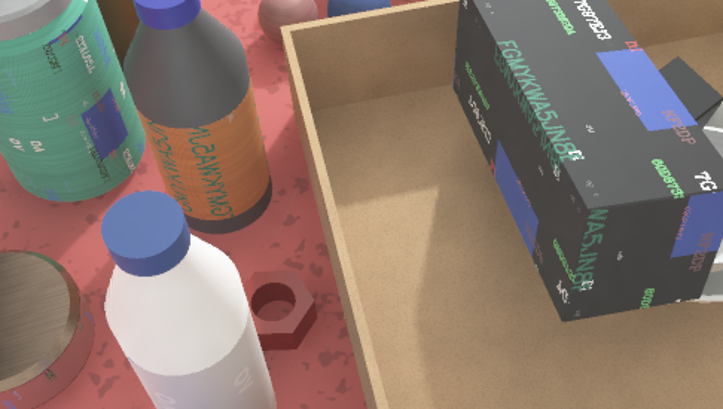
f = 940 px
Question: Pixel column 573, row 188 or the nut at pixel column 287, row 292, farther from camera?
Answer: The nut at pixel column 287, row 292.

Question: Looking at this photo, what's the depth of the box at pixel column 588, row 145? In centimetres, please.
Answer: Approx. 41.1 cm.

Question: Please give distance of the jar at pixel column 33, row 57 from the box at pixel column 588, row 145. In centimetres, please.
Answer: Approx. 27.3 cm.

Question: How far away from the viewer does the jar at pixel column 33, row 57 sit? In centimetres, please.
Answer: Approx. 47.6 cm.

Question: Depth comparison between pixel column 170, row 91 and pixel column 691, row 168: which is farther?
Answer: Pixel column 170, row 91.

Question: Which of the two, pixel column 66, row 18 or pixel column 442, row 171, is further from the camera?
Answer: Pixel column 442, row 171.

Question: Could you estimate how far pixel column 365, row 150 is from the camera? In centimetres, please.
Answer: Approx. 58.7 cm.

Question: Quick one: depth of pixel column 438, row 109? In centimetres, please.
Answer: Approx. 60.4 cm.

